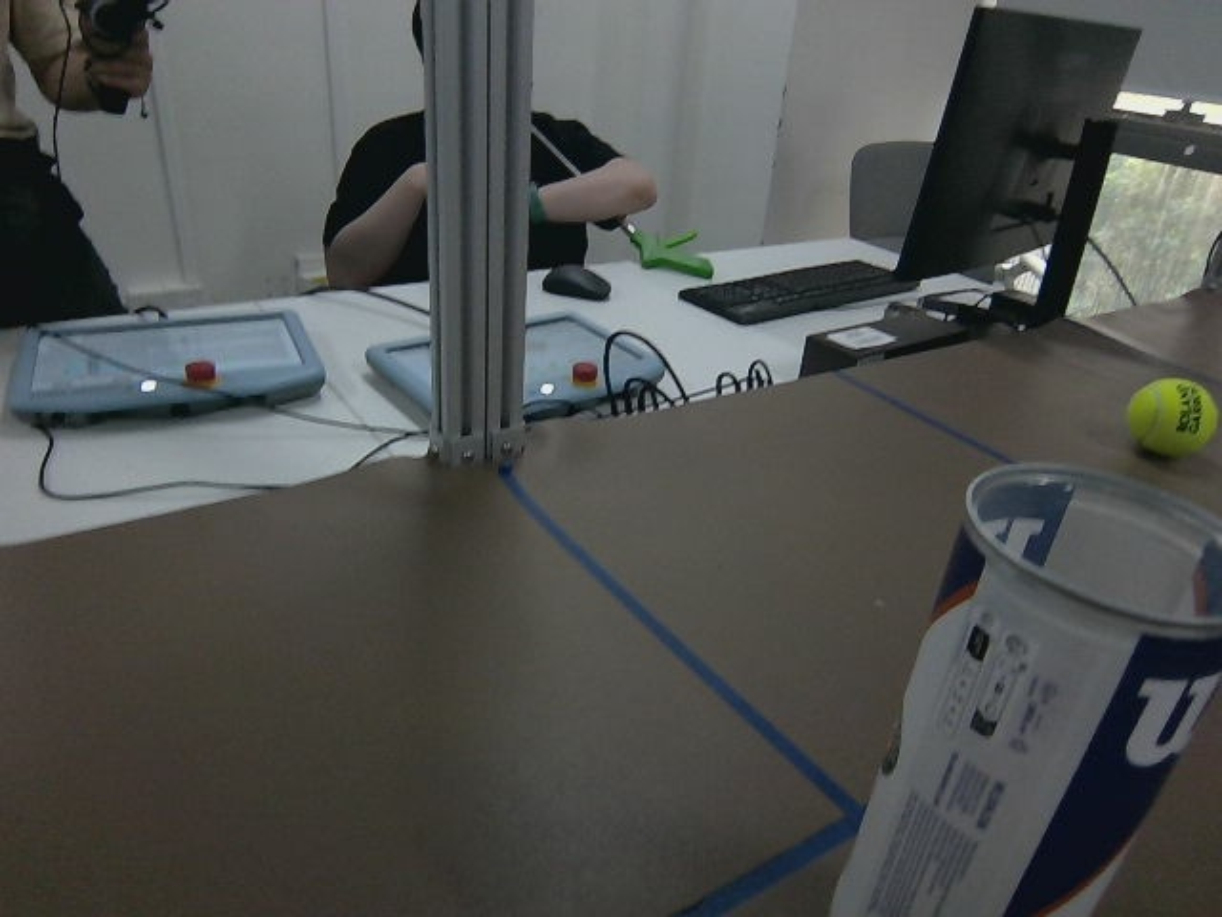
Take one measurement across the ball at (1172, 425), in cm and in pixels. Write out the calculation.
Real span ≈ 6.6 cm
Opposite edges: (1172, 379), (1172, 455)
Span in the image = 455 - 379 = 76 px
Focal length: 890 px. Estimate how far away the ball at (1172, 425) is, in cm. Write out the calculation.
Distance = focal length · real span / span in the image = 890 · 6.6 / 76 = 77.3 cm
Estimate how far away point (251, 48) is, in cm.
218.1
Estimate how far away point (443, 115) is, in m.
0.543
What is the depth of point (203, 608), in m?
0.498
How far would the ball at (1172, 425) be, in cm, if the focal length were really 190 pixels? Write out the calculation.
Distance = focal length · real span / span in the image = 190 · 6.6 / 76 = 16.5 cm
